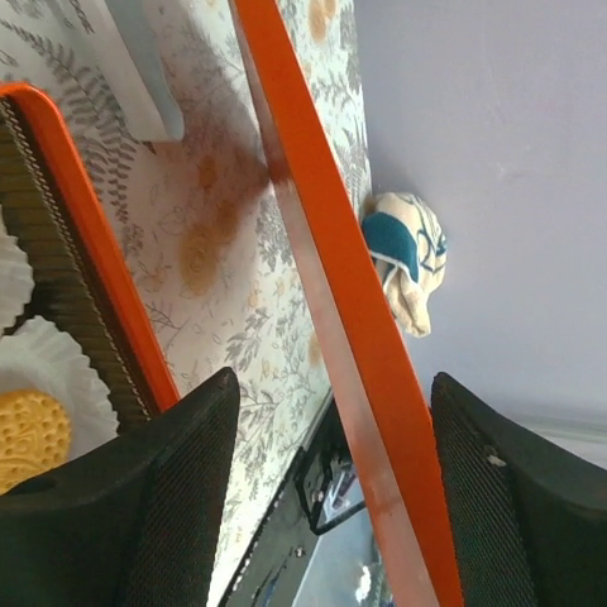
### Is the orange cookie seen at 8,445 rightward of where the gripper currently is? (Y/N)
N

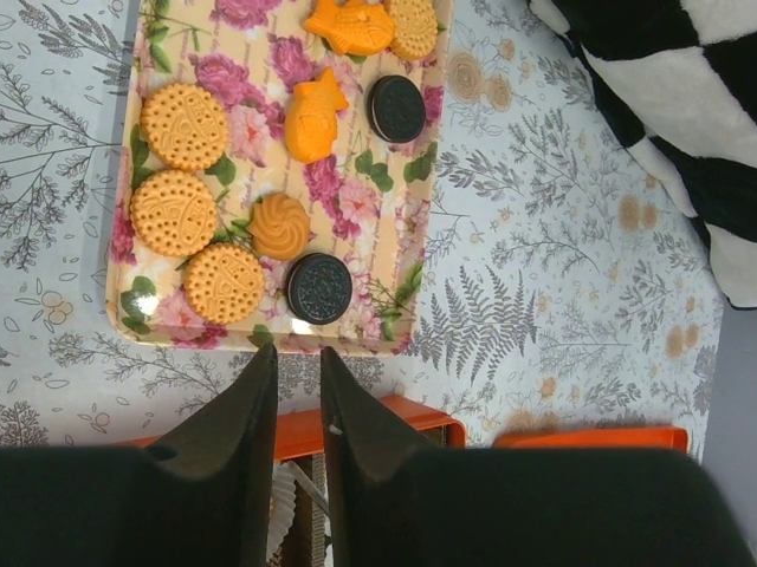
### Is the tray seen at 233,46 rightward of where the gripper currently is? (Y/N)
N

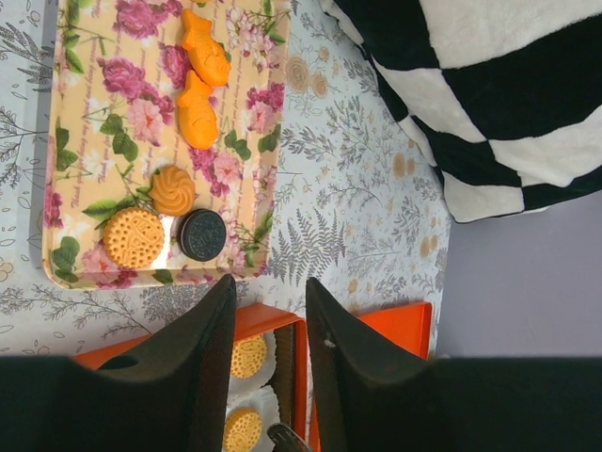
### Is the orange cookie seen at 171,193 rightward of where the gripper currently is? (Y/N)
N

